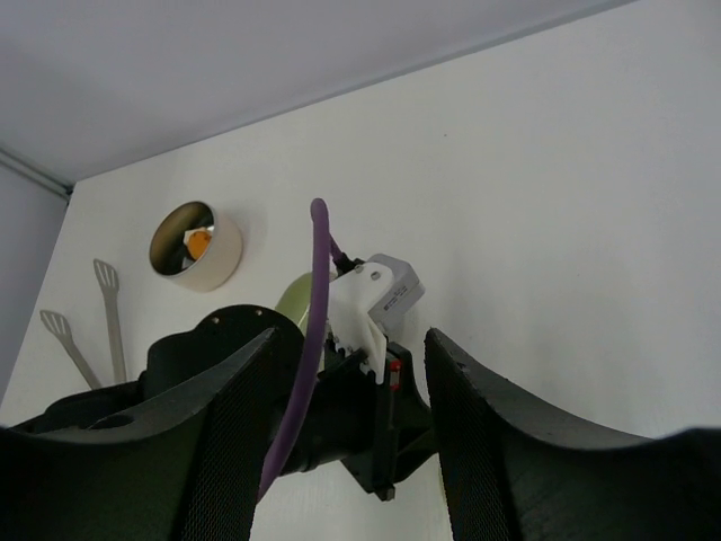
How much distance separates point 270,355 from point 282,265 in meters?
0.47

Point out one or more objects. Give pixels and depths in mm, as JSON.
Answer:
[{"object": "lunch box", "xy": [197, 245], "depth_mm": 620}, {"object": "green dish", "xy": [291, 302], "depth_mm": 525}]

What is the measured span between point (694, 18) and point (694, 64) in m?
0.07

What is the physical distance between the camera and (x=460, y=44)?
60.9cm

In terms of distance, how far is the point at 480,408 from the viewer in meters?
0.08

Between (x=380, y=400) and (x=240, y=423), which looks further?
(x=380, y=400)

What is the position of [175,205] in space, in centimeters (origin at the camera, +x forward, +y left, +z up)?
(73.1, 30.8, 11.4)

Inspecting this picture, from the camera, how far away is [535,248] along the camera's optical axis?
0.46 m

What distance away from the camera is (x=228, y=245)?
59.1 centimetres

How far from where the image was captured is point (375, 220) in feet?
1.83

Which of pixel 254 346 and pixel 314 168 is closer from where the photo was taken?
pixel 254 346

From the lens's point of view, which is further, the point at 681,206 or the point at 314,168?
the point at 314,168

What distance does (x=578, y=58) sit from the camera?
1.738 ft

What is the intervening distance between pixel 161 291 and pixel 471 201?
467 millimetres

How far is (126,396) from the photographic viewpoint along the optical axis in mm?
239

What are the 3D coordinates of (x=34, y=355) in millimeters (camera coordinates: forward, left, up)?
(727, 543, -135)

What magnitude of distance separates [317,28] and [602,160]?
0.40 m

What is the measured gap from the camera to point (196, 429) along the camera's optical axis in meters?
0.07
